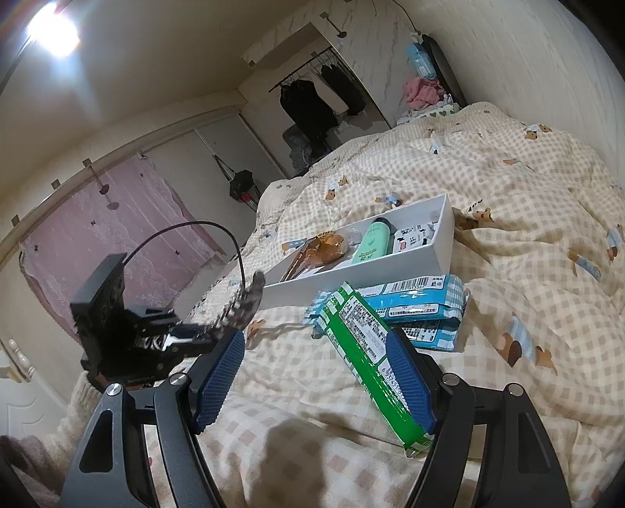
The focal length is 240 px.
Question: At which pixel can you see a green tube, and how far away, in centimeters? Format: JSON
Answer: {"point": [371, 242], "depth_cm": 31.5}

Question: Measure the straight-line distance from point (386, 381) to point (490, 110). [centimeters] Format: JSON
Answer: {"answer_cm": 102.7}

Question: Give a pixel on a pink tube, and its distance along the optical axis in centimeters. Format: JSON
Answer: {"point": null, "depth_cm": null}

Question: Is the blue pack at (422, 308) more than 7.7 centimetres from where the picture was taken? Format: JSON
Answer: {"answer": true}

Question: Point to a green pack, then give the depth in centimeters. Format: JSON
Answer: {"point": [363, 344], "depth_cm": 14.4}

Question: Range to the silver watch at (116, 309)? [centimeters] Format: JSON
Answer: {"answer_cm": null}

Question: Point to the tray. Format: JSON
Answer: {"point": [351, 277]}

